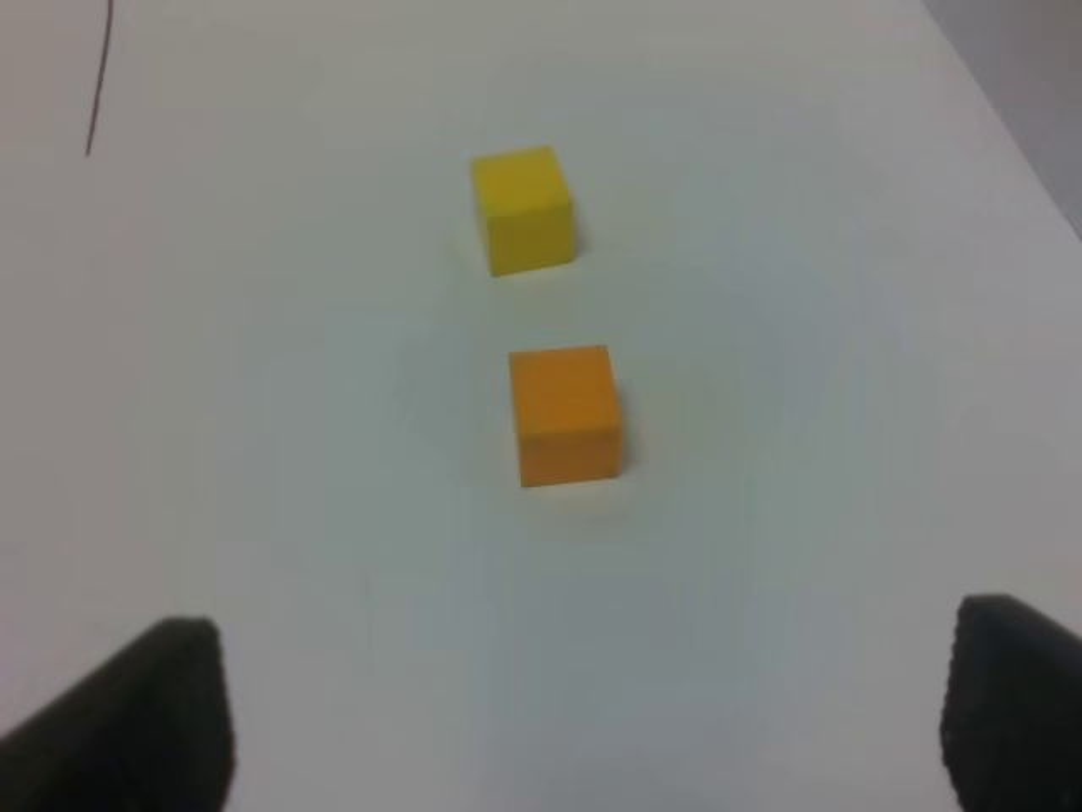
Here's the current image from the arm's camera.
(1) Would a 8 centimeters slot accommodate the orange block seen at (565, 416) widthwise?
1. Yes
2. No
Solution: 1
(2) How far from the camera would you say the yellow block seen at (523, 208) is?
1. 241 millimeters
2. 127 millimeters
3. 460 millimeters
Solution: 3
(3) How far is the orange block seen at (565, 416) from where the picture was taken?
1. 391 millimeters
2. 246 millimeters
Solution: 1
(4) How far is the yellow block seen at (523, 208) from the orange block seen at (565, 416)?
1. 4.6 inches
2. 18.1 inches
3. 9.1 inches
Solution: 1
